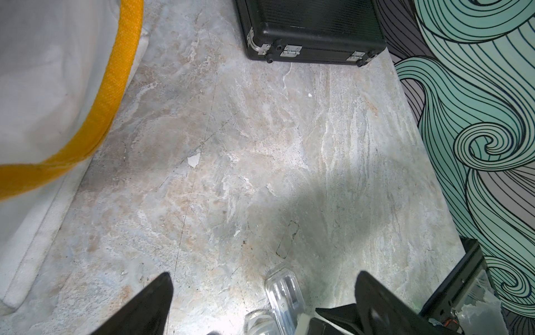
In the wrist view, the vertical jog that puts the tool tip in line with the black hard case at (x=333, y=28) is 14.9 centimetres up.
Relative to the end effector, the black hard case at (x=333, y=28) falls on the right.
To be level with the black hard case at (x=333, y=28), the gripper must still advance 33.8 centimetres.
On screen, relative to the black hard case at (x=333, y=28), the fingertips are lower.
